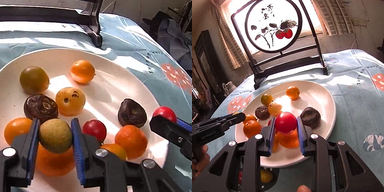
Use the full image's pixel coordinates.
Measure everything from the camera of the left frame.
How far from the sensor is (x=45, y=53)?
0.818 ft

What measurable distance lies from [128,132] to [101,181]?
0.385 feet

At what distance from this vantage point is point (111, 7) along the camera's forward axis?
1.00 metres

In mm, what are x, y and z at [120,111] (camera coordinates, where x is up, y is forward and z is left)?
(-23, 232, -37)

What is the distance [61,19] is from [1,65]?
0.22 meters

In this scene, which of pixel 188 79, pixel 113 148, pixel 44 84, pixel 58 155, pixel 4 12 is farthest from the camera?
pixel 188 79

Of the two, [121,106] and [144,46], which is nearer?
[121,106]

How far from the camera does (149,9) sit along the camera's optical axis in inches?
46.70

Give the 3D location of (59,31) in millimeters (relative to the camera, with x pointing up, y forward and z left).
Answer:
(163, 372, 88)

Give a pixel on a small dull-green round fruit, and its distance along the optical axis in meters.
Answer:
(55,136), 0.103 meters

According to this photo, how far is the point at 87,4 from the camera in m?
0.41

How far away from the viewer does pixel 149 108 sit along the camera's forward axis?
0.853 feet

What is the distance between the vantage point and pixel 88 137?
10.2cm

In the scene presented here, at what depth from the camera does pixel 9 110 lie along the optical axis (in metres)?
0.18

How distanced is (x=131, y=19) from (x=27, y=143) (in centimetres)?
130.9

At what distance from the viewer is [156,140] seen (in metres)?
0.22

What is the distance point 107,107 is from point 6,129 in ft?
0.51

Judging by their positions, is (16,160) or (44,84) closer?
(16,160)

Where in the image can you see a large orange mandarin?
(54, 163)
